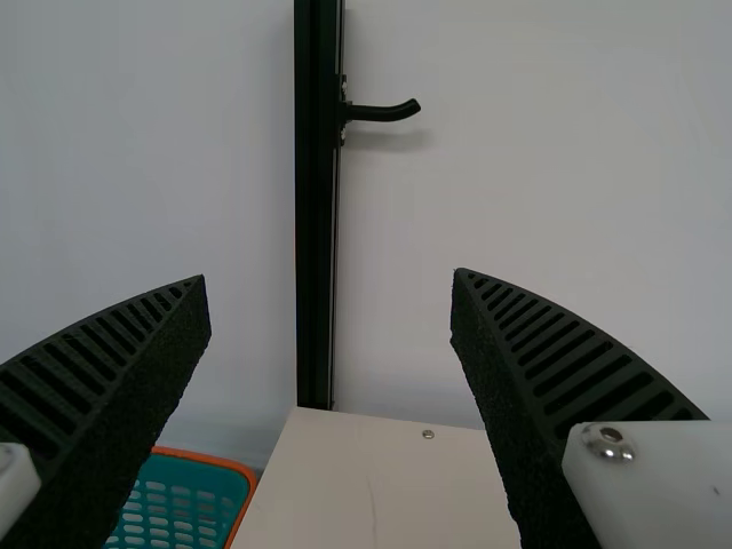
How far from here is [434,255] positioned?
53.2 centimetres

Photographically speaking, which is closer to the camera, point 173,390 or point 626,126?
point 173,390

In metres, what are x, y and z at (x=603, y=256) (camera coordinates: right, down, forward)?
(0.273, -0.012, 0.512)

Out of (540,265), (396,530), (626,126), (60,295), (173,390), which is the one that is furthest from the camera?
(60,295)

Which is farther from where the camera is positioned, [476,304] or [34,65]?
[34,65]

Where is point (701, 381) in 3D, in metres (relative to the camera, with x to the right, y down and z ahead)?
(0.414, 0.141, 0.545)

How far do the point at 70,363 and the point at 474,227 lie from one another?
0.470m

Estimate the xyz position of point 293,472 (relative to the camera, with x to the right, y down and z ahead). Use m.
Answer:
(-0.077, 0.217, 0.469)

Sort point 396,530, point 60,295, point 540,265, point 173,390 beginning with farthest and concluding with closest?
point 60,295, point 540,265, point 396,530, point 173,390

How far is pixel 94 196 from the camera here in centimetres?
54.3

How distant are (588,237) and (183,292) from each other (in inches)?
19.45

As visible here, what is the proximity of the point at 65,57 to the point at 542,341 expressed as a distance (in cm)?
59.1

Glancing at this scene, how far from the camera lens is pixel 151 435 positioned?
0.321ft

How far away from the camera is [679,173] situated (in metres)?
0.471

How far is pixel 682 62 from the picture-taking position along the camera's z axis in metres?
0.434

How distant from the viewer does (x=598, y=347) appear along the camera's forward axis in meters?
0.089

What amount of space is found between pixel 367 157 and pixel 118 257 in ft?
1.141

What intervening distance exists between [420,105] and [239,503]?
0.488m

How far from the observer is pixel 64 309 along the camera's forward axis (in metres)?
0.613

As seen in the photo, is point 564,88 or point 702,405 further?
point 702,405

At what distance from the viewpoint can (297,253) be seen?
49.0cm

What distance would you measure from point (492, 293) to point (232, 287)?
50.0 cm

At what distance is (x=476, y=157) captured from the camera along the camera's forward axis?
48.8cm
